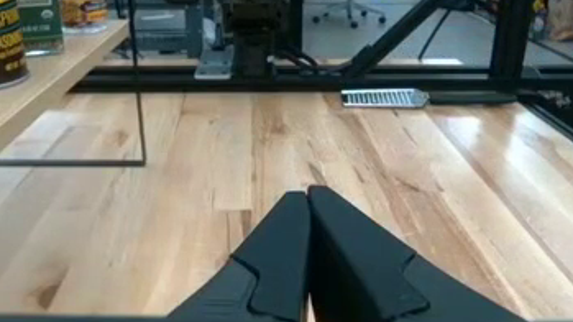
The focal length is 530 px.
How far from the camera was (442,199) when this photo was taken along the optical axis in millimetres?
481

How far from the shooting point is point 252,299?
6.2cm

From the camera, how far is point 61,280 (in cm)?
34.4

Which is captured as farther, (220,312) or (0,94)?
(0,94)

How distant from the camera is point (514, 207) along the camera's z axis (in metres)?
0.472

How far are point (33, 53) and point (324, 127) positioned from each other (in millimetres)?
343

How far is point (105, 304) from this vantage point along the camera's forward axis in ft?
1.070

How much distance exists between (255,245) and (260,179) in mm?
415

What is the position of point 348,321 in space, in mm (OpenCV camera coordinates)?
(9, 22, 76)

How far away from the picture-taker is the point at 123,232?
40.1cm

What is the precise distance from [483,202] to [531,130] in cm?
21.3

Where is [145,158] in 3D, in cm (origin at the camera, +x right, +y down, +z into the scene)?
(-13.9, -0.3, 51.8)

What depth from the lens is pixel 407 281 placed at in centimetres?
6.8

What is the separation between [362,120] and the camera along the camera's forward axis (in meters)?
0.643

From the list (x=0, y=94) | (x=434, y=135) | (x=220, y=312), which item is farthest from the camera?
(x=434, y=135)

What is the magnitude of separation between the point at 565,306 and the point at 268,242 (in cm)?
34.7

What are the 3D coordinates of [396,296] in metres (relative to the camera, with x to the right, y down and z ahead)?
(0.013, 0.016, 0.064)

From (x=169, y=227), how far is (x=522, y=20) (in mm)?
590

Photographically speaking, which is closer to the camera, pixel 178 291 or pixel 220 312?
pixel 220 312

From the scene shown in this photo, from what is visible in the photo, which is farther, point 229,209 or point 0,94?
point 229,209

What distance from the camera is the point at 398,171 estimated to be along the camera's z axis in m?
0.527

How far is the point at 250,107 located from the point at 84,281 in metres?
0.363

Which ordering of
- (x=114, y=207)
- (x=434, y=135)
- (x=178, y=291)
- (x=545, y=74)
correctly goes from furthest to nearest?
1. (x=545, y=74)
2. (x=434, y=135)
3. (x=114, y=207)
4. (x=178, y=291)
